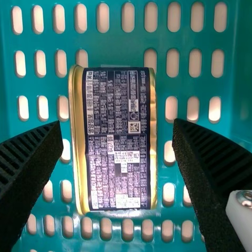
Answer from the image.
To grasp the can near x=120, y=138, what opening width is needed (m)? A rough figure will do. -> Maybe 0.05 m.
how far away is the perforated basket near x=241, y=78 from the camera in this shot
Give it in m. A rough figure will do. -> Maybe 0.16 m.
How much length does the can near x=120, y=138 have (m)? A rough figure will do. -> Around 0.09 m long.
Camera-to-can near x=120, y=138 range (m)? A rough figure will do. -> It's 0.12 m away.
